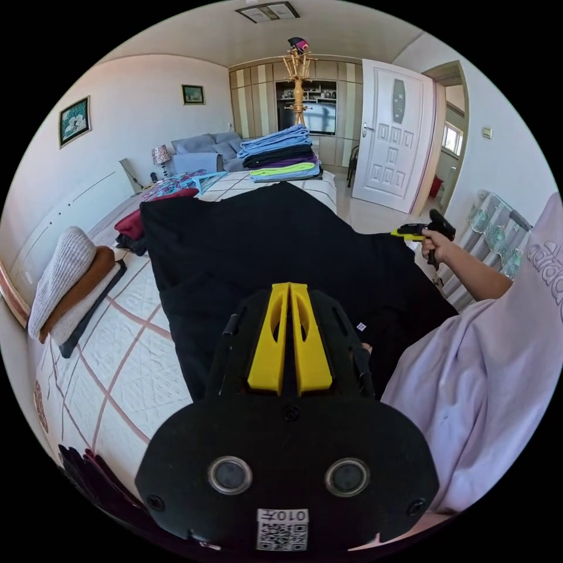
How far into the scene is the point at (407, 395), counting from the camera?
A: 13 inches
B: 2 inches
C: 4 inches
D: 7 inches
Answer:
D
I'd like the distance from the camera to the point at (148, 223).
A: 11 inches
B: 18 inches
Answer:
B
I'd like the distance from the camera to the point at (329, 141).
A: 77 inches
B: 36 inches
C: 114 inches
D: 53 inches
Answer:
C
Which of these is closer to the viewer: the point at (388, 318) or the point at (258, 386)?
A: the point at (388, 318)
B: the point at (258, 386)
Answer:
B
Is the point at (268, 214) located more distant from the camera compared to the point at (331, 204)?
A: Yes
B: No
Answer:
B
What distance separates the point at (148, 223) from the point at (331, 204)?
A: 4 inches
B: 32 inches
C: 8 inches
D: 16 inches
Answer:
B
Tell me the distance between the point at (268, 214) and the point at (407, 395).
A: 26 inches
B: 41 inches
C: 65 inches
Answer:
A
